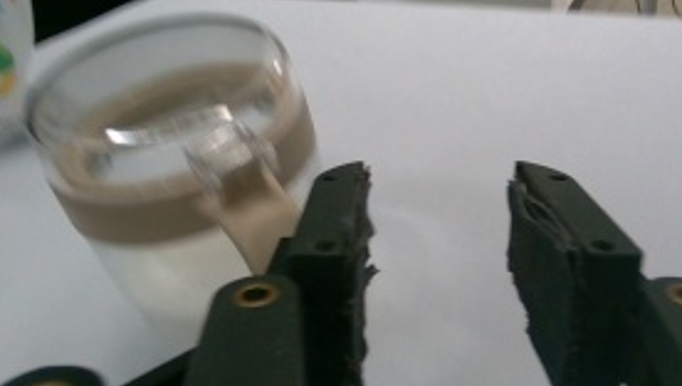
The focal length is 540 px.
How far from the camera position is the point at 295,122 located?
0.162 metres

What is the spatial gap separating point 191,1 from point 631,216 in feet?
1.764

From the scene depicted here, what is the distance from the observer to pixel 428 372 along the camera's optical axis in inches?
7.54

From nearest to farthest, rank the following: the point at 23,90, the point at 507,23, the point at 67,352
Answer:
the point at 67,352
the point at 23,90
the point at 507,23

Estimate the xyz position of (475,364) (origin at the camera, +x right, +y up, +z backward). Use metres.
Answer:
(0.048, -0.061, -0.190)

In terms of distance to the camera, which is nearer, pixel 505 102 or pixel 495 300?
pixel 495 300

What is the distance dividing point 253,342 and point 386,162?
9.46 inches

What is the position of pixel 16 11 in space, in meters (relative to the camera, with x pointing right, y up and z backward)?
(-0.197, 0.111, -0.344)

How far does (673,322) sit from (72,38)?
63.0 centimetres

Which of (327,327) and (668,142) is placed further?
(668,142)

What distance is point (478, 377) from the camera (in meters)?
0.186

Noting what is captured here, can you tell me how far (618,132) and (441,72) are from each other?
0.441 ft

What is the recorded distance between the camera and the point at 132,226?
0.486 feet

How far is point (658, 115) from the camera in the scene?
281 millimetres

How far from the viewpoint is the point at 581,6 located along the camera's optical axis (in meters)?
1.920

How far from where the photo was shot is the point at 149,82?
0.199m

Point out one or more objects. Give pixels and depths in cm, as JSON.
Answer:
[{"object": "cup", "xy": [156, 164], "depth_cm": 15.2}]

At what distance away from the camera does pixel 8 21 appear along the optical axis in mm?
343
